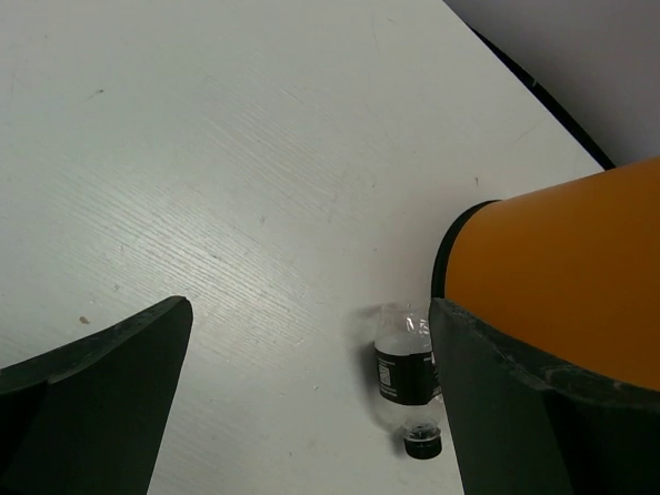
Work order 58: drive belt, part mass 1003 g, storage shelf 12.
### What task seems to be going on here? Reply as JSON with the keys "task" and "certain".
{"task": "possibly reaching for or handling a bottle", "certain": false}

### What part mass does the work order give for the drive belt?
The work order gives a part mass of 1003 g.

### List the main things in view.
Gripper fingers, clear bottle, orange object, white surface

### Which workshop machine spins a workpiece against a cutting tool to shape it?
A lathe

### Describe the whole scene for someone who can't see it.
A pale, slightly marked surface fills most of the view, with two dark gripper fingers reaching in from the bottom corners. A clear plastic bottle with a black label and black cap lies partly behind the right finger. A large orange object with a black edge is at the right, and a plain grey area shows in the top right corner.

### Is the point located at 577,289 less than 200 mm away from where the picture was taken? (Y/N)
N

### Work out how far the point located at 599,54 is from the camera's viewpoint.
Around 530 mm

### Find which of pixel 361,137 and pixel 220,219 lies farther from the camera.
Pixel 361,137

